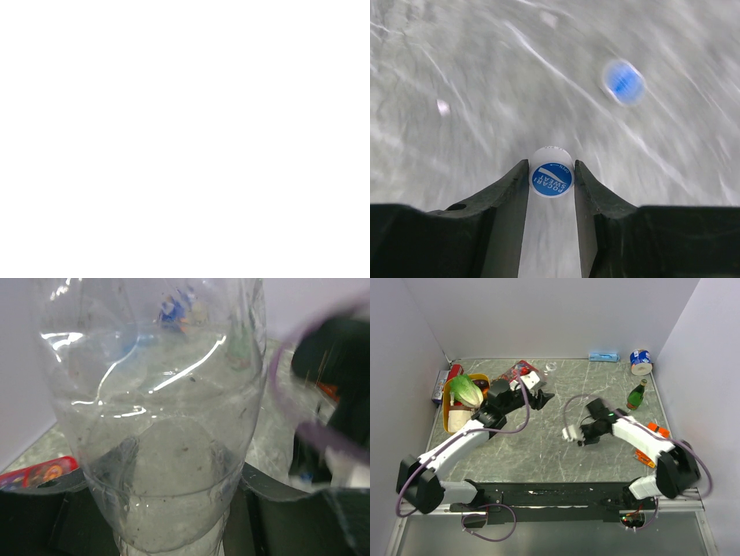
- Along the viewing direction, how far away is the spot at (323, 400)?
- 20.1 inches
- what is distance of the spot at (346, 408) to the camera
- 8.7 inches
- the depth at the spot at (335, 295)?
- 21.5 inches
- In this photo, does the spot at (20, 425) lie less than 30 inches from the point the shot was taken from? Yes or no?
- yes
